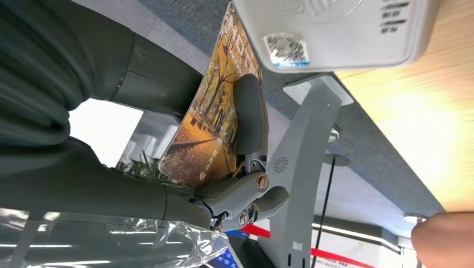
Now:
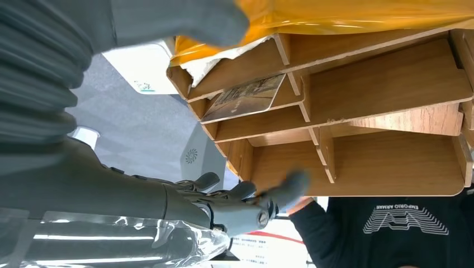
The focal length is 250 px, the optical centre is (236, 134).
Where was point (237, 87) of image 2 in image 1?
out of view
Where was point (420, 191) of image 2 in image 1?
out of view
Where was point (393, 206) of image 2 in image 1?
out of view
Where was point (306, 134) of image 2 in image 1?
out of view
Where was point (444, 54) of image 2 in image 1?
out of view
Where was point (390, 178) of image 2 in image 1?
out of view
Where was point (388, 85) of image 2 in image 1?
out of view
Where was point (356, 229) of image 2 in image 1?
out of view
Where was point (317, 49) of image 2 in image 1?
out of view
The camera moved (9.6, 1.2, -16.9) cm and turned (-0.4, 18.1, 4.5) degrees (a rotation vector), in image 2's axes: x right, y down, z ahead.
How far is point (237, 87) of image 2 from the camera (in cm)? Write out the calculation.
Match in image 1: out of view, so can't triangulate
Estimated depth: about 20.0 cm
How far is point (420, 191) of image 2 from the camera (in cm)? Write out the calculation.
Match in image 1: out of view, so can't triangulate
Estimated depth: about 20.4 cm
